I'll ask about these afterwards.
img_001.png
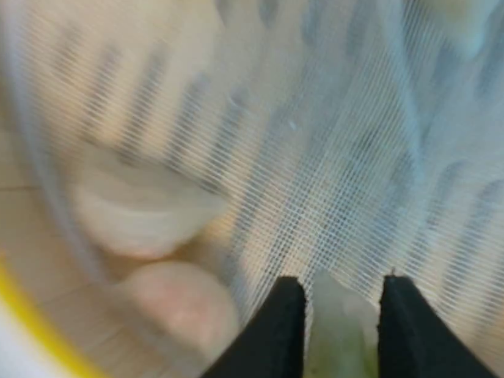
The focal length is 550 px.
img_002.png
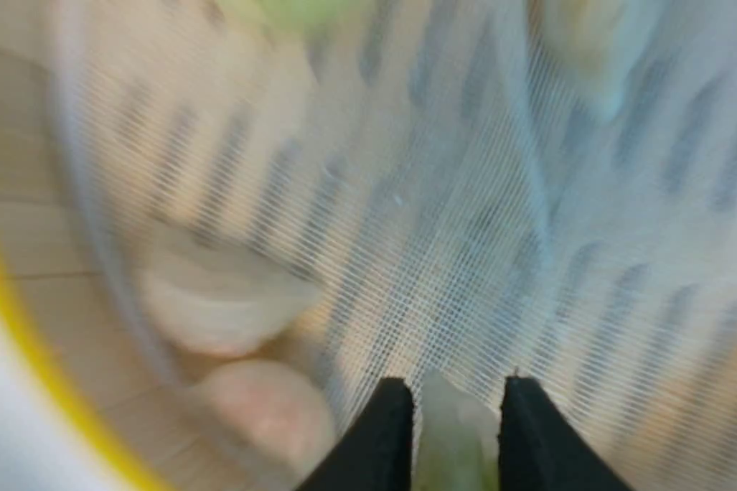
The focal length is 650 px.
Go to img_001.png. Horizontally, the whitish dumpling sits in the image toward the left.
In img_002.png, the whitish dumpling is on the left.
